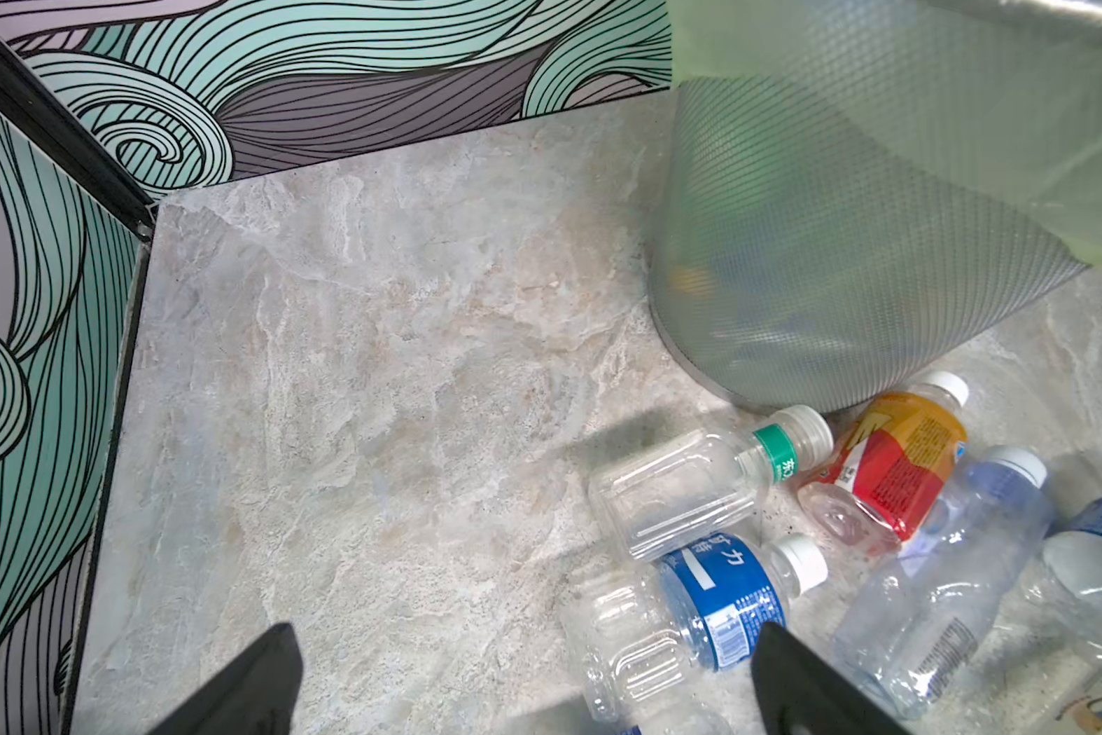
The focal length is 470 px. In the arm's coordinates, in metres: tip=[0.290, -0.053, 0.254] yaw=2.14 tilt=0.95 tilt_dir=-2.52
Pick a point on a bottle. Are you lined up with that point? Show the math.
Bottle: at (664, 497)
Where the gripper would land if lowered straight down: (552, 629)
Gap right in the picture ≈ 0.083 m
Gap up in the picture ≈ 0.079 m
Picture right, in the arm's axes = (cos(yaw), sin(yaw)) = (cos(2.14), sin(2.14)) = (-0.539, 0.842)
Picture up, in the arm's axes = (-sin(yaw), cos(yaw)) = (-0.842, -0.539)
Move = gap right × picture right + gap up × picture up = 0.083 × (-0.539, 0.842) + 0.079 × (-0.842, -0.539) = (-0.111, 0.027) m
New position = tip + move = (0.290, -0.053) + (-0.111, 0.027) = (0.179, -0.026) m
Length of the move = √((-0.111)² + 0.027²) = 0.114 m
Lined up (within 0.02 m)? 0.114 ≥ 0.02, so no
